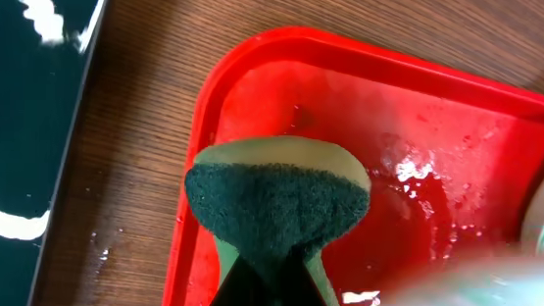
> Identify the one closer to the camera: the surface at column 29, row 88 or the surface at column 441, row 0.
the surface at column 29, row 88
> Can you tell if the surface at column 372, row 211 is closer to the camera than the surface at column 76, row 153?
no
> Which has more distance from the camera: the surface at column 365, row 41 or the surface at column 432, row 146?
the surface at column 432, row 146
